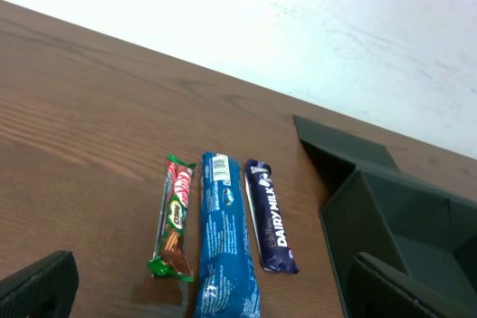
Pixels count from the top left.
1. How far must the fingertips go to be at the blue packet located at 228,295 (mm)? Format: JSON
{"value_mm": 133}
